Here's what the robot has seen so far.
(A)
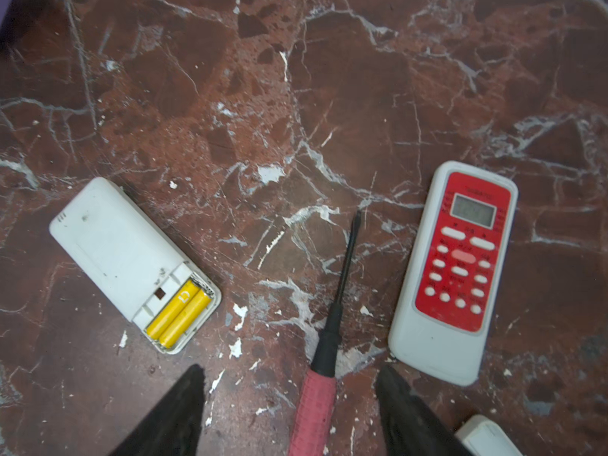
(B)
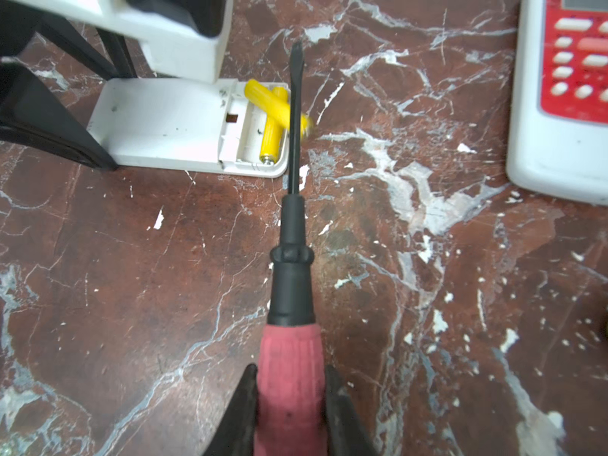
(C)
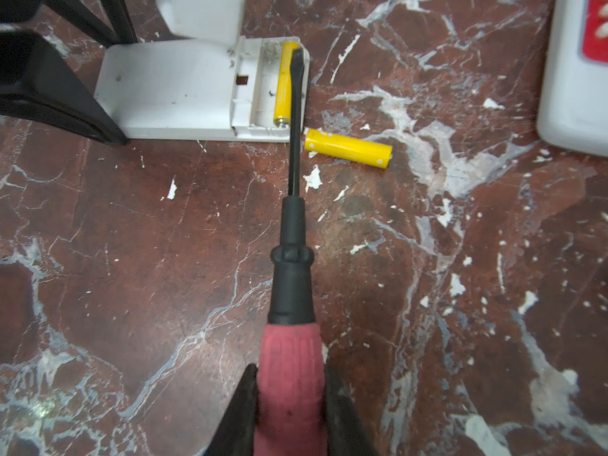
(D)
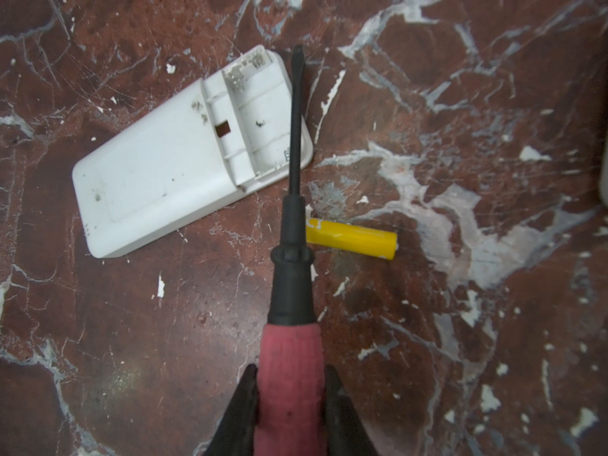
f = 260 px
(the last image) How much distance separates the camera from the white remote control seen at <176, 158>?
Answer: 11.5 cm
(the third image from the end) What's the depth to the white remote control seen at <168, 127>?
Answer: 14.4 cm
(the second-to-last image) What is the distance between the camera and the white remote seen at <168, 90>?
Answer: 13.9 cm
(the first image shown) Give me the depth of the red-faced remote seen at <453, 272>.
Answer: 17.4 cm
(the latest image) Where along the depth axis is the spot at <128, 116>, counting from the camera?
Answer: 14.4 cm
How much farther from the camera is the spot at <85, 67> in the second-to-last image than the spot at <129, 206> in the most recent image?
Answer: 5.3 cm
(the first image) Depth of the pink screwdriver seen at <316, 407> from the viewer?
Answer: 15.5 cm
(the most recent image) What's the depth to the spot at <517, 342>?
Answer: 10.1 cm
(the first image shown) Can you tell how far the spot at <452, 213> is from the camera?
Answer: 18.1 cm
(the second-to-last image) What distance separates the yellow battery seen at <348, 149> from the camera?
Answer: 13.1 cm
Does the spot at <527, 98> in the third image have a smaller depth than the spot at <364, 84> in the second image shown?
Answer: yes
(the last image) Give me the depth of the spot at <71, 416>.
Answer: 14.9 cm
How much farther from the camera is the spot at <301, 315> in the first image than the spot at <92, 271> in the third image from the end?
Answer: 4.3 cm
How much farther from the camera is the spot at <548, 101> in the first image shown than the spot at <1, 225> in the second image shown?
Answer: 6.1 cm
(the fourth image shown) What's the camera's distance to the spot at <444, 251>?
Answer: 10.7 cm
